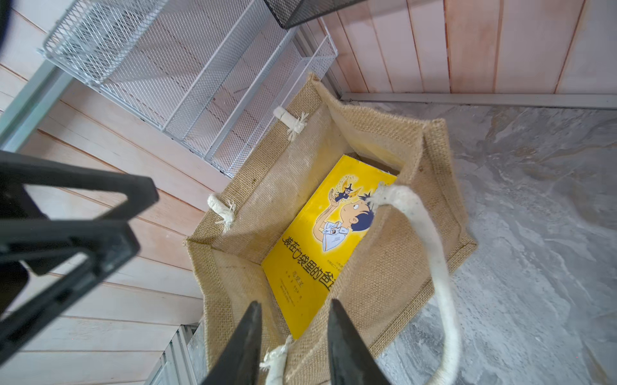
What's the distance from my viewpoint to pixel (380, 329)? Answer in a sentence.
The depth is 26.0 cm.

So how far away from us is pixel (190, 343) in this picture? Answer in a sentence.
It's roughly 52.2 cm from the lens.

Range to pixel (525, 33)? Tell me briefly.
Roughly 30.7 cm from the viewpoint.

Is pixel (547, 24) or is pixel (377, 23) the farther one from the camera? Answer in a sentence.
Pixel (377, 23) is the farther one.

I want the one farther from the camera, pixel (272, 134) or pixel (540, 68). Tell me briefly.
Farther: pixel (540, 68)

